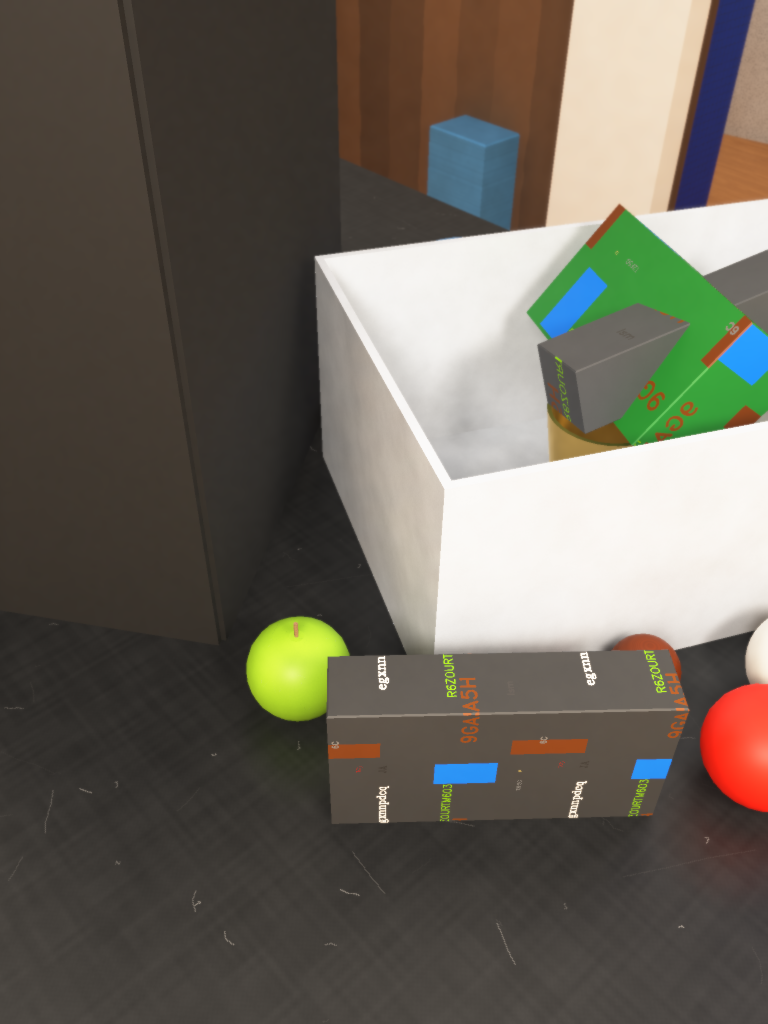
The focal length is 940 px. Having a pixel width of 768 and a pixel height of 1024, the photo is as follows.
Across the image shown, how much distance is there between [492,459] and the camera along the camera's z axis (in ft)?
2.44

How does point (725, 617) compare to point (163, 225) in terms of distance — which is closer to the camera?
point (163, 225)

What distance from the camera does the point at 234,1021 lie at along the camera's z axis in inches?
16.89

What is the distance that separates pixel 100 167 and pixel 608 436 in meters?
0.43

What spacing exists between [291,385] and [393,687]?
28.9 centimetres

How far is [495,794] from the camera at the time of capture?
0.49m

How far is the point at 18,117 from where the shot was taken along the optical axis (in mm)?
397

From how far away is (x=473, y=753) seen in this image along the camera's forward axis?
46.7 centimetres

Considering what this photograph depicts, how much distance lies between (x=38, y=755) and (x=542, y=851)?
285mm

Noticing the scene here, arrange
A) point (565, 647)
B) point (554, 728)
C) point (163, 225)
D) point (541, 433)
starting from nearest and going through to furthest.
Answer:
point (163, 225), point (554, 728), point (565, 647), point (541, 433)

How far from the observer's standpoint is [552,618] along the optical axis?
0.54 metres

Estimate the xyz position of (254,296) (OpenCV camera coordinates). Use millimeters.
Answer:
(-77, -129, 564)

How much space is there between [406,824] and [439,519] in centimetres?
16.8

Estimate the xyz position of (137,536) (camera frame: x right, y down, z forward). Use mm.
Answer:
(-143, 14, 549)

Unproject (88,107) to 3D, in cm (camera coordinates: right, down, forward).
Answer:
(-12.2, -16.7, 38.8)

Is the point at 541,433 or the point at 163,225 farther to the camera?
the point at 541,433

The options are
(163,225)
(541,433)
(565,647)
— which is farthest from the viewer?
(541,433)

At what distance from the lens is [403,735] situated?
0.46 meters

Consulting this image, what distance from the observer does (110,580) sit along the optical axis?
1.900 feet

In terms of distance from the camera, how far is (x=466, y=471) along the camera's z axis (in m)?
0.73

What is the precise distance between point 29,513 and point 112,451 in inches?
3.28

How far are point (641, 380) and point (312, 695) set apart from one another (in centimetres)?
26.9

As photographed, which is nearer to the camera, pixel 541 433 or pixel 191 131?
pixel 191 131
